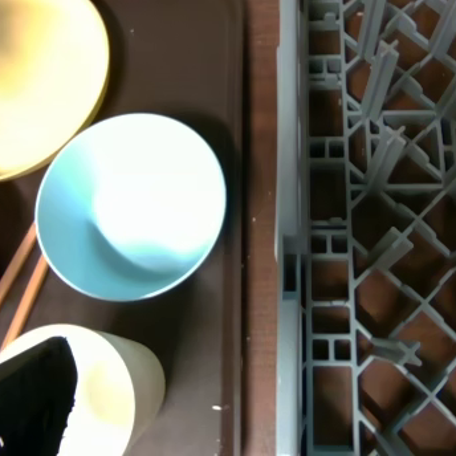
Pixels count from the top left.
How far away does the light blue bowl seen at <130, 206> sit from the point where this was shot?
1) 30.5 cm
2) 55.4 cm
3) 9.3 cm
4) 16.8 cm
1
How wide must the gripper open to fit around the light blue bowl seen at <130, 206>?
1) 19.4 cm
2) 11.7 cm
2
